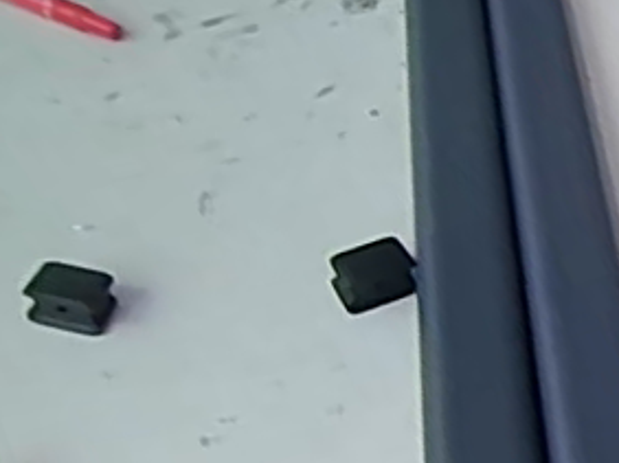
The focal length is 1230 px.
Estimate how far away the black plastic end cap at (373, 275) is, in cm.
35.0
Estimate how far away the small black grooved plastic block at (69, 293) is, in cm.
33.8
